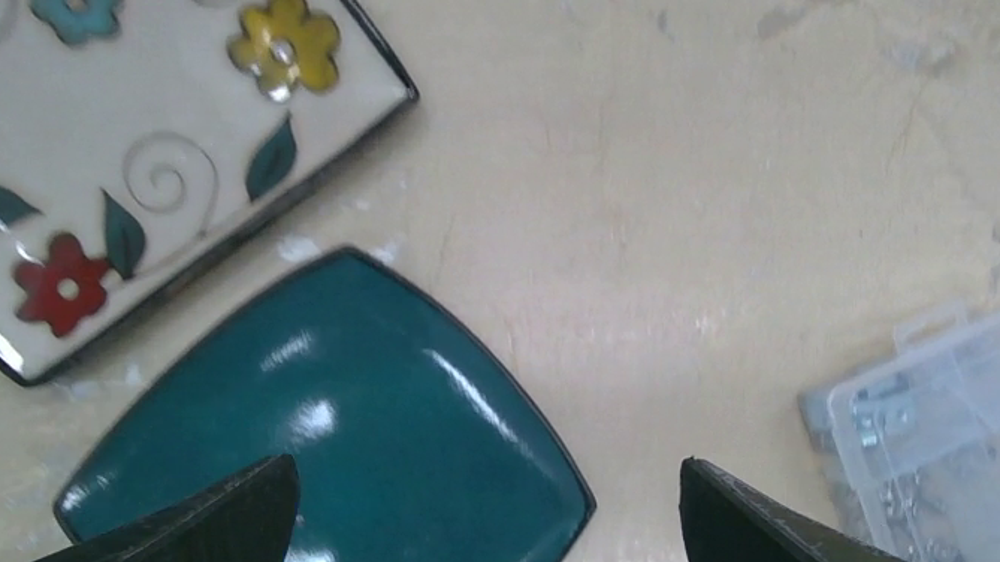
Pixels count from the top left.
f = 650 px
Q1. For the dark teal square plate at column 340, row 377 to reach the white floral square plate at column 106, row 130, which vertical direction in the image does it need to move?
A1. up

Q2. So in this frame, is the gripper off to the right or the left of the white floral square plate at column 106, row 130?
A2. right

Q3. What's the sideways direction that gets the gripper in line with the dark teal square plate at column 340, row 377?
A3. left

